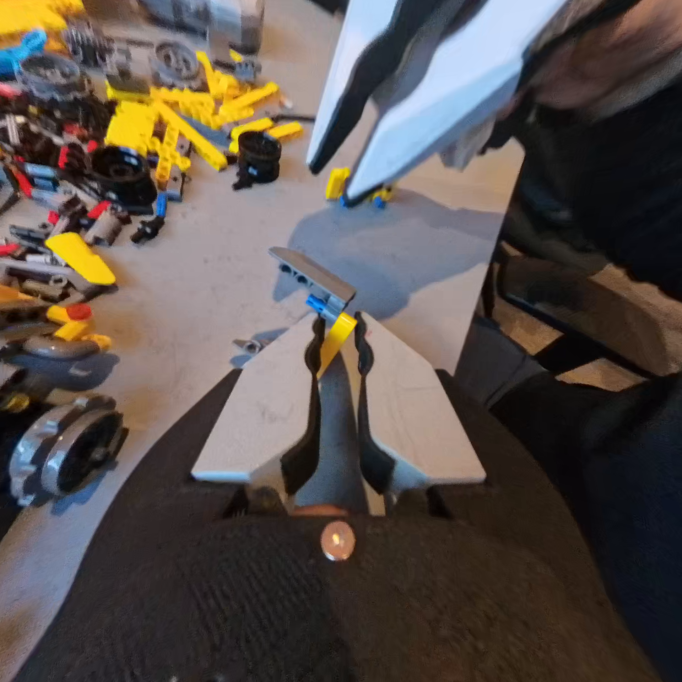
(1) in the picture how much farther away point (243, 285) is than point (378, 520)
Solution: With point (378, 520) set to zero depth, point (243, 285) sits at 12.7 centimeters.
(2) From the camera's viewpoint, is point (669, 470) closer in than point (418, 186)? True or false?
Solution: True
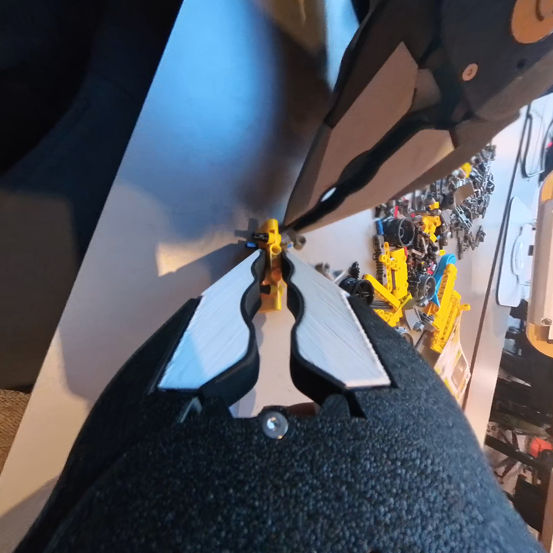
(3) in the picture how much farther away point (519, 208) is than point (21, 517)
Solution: With point (21, 517) set to zero depth, point (519, 208) sits at 38.4 centimeters.
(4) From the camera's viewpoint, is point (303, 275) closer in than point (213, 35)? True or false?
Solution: True
